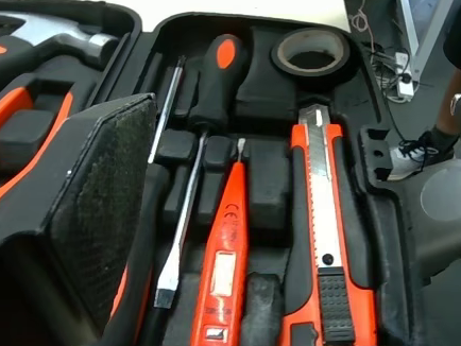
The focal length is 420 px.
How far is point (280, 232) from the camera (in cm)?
19.2
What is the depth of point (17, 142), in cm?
20.1
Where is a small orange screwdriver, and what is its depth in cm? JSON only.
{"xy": [216, 327], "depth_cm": 15.5}
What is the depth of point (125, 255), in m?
0.079
